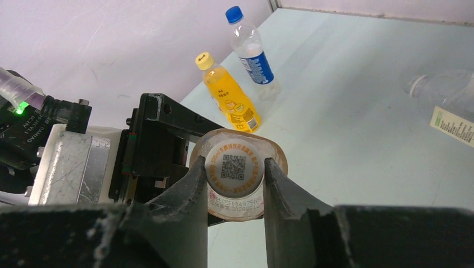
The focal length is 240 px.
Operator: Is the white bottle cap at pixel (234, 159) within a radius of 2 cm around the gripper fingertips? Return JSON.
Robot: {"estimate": false}
